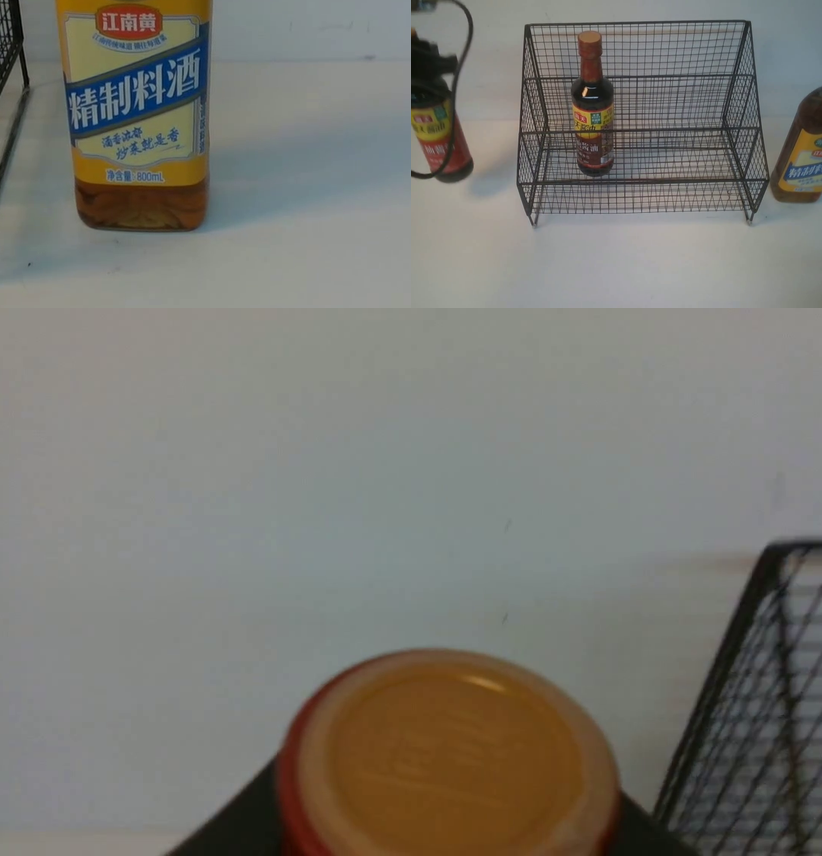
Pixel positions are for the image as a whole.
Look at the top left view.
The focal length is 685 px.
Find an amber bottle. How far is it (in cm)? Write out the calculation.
Pixel: (138, 68)
Endpoints: (63, 74), (208, 74)
Apparent size = 208 - 63 = 145 px
Real size ~ 7.1 cm
Depth = focal length * real size / apparent size = 685 * 7.1 / 145 = 33.5 cm
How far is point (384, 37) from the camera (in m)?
0.562
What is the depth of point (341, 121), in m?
0.492
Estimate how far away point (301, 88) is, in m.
0.532
